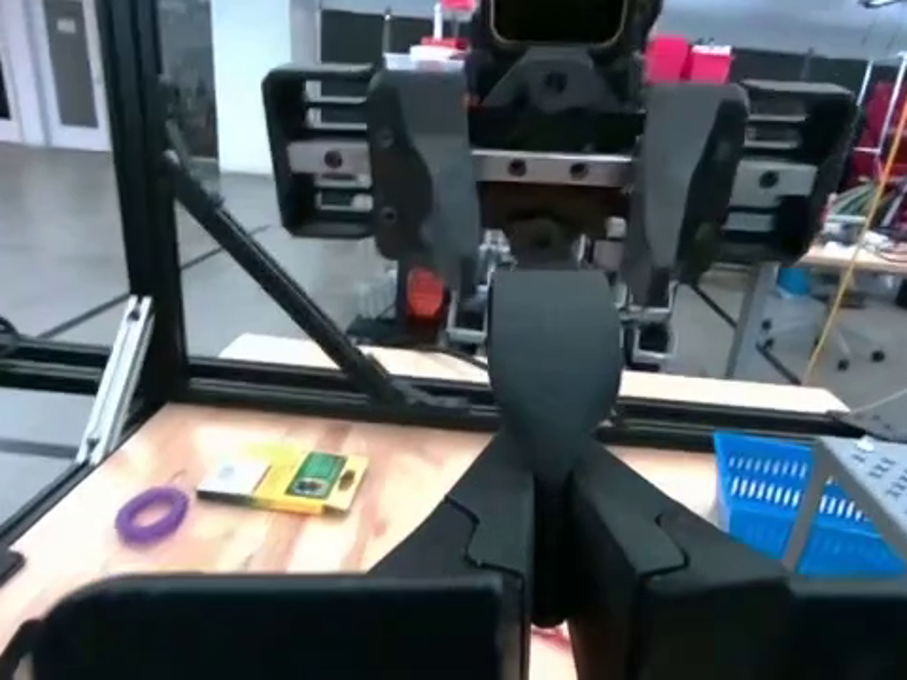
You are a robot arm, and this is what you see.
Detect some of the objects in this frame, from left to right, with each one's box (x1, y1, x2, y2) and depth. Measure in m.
- purple ring: [115, 485, 189, 544], 0.453 m
- yellow package: [197, 444, 368, 514], 0.483 m
- wooden desk: [221, 334, 847, 414], 0.712 m

